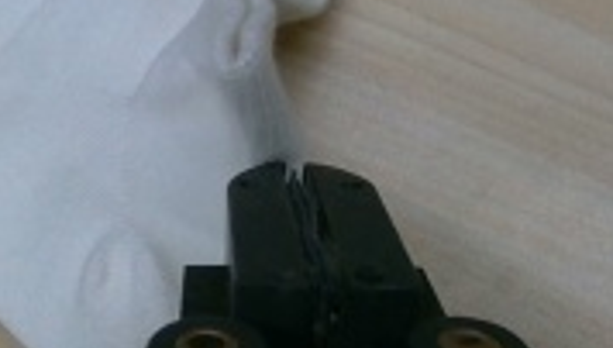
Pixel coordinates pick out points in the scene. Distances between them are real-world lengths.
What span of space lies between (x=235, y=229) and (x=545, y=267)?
6.3 centimetres

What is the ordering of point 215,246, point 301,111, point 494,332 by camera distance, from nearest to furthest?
1. point 494,332
2. point 215,246
3. point 301,111

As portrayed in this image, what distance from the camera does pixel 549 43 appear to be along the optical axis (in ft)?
0.465

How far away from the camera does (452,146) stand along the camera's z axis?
135mm

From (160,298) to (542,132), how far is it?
0.072 metres

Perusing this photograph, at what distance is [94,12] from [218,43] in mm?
35

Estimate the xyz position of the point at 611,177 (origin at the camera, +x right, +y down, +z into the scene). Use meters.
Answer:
(0.050, 0.001, 0.131)

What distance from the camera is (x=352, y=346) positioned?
0.075 m

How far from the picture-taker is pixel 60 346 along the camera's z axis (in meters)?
0.107

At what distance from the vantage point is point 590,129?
0.134 m

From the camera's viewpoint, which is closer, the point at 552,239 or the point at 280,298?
the point at 280,298

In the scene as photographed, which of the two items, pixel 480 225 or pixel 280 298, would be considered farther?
pixel 480 225

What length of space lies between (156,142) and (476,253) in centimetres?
5.7

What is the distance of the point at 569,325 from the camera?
12.2cm

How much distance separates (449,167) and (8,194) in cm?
7.7

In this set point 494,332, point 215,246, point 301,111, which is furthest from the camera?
point 301,111

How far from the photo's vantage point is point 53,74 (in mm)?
141

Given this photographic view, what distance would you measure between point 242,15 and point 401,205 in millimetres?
42

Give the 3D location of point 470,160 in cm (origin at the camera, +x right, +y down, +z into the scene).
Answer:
(2.8, -0.2, 13.4)

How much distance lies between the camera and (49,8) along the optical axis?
0.151 meters

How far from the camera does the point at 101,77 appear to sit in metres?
0.138

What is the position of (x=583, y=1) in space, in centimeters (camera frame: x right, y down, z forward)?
(5.1, -3.2, 14.5)

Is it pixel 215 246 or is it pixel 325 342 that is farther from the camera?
pixel 215 246
